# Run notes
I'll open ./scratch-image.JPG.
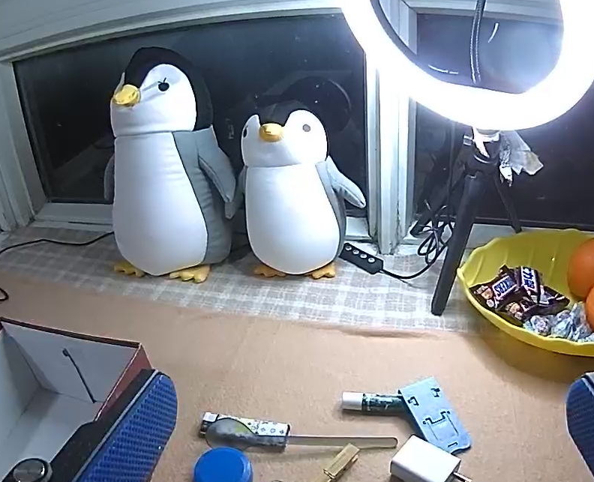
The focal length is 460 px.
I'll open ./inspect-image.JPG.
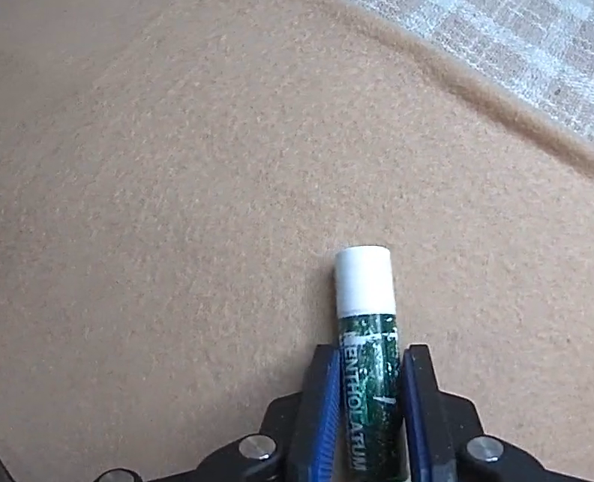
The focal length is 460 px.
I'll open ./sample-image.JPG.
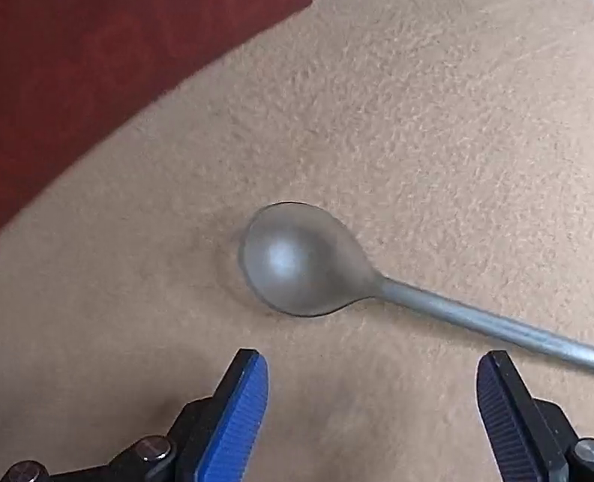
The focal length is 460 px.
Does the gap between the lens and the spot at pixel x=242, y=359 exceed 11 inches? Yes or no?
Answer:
No
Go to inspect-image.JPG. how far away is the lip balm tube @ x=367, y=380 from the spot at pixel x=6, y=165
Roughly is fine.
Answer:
Approximately 6 inches
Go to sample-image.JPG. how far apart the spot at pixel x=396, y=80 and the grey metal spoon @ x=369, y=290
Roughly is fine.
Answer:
Approximately 3 inches
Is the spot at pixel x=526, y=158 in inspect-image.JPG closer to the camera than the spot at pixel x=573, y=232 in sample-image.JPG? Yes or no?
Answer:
Yes
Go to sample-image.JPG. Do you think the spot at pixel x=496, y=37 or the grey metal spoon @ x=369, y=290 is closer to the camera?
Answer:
The grey metal spoon @ x=369, y=290
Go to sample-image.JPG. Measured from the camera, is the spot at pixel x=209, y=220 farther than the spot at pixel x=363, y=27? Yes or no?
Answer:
No
